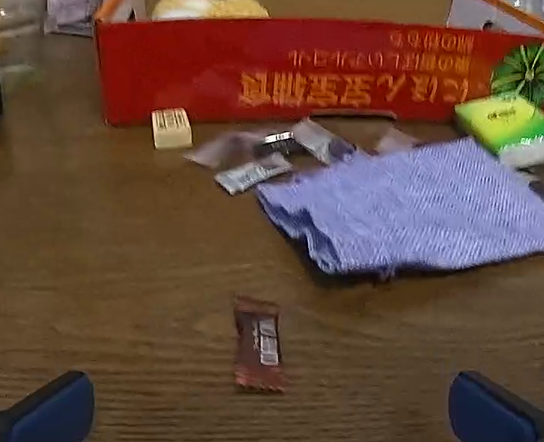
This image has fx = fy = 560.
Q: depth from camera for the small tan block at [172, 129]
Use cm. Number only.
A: 31.6
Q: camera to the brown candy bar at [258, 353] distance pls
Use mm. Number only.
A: 187
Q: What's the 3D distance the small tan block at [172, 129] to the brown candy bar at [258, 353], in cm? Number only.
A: 17.0
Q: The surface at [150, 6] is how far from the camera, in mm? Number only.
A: 502
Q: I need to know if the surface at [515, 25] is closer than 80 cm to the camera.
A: Yep.
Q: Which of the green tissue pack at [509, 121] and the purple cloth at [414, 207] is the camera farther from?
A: green tissue pack
